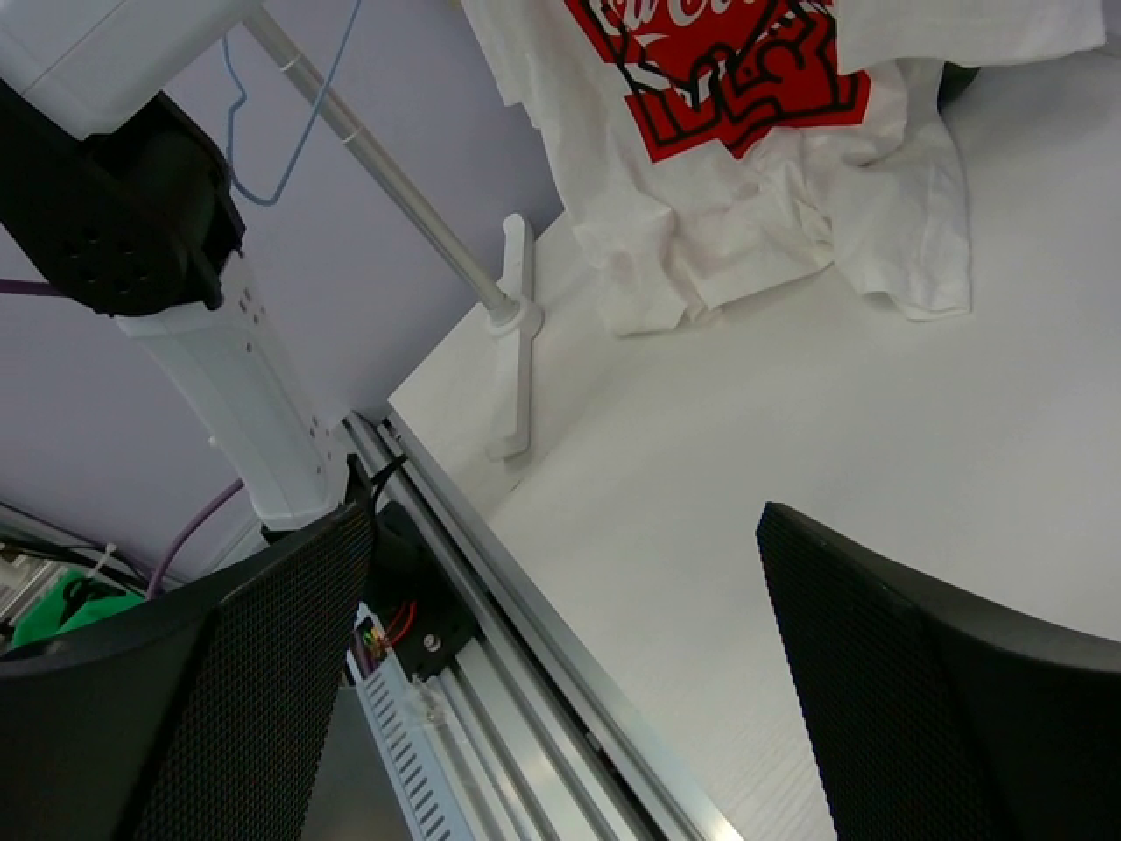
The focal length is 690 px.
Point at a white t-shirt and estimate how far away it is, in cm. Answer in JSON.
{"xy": [726, 167], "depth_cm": 62.6}
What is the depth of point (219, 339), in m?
0.36
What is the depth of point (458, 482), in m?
0.65
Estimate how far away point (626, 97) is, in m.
0.64
